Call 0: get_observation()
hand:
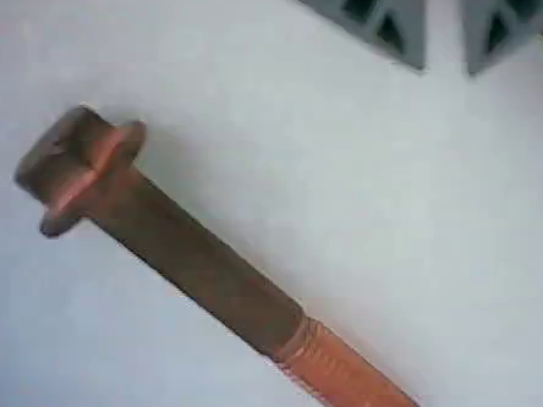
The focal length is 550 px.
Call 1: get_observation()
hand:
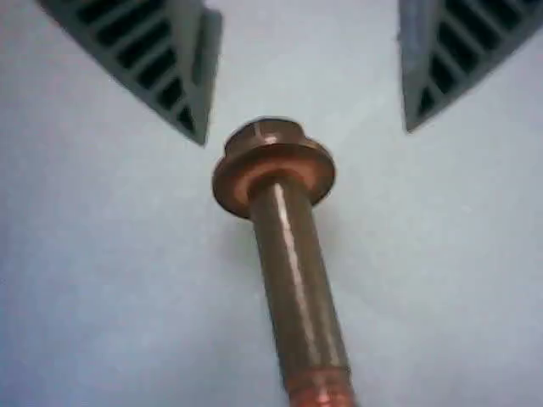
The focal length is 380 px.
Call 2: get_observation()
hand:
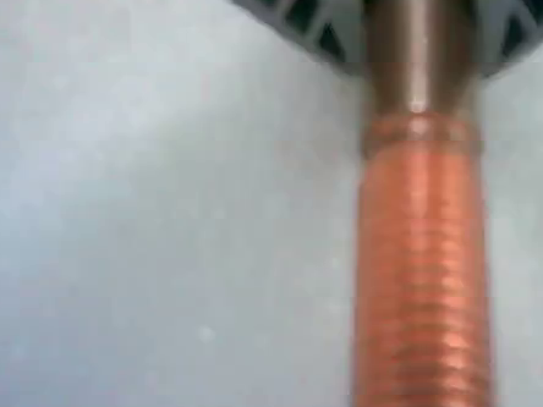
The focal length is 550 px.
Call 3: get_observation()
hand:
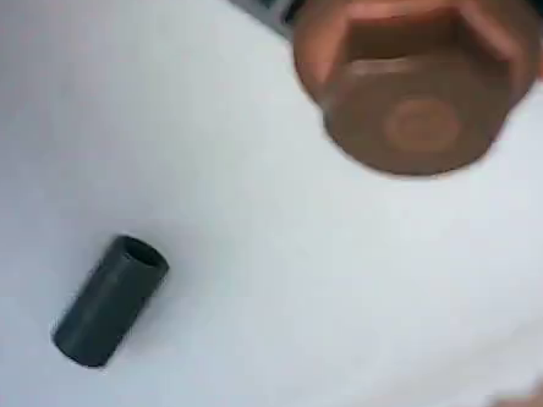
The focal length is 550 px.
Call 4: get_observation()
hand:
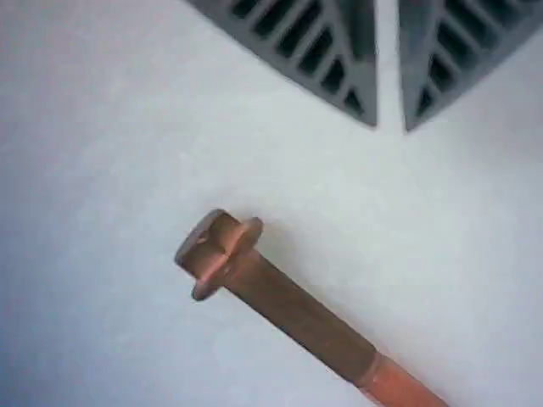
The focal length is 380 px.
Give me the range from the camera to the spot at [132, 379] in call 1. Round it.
~0.22 meters.
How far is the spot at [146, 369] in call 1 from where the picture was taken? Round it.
~0.22 meters.
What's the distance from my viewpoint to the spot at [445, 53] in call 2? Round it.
~0.08 meters.
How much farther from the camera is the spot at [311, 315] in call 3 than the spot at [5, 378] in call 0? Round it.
0.15 meters.
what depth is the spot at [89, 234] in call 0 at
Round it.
~0.17 meters.
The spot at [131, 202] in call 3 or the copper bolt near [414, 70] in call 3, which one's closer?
The copper bolt near [414, 70] in call 3.
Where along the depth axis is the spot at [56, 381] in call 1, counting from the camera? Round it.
~0.22 meters.
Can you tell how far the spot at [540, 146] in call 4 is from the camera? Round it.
~0.20 meters.
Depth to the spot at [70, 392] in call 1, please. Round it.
~0.21 meters.
